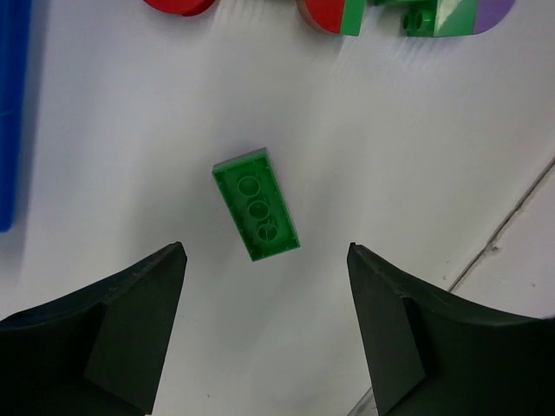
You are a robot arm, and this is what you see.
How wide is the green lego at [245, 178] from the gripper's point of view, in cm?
3.1cm
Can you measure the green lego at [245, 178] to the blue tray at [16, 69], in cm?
12.9cm
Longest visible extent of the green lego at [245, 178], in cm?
6.3cm
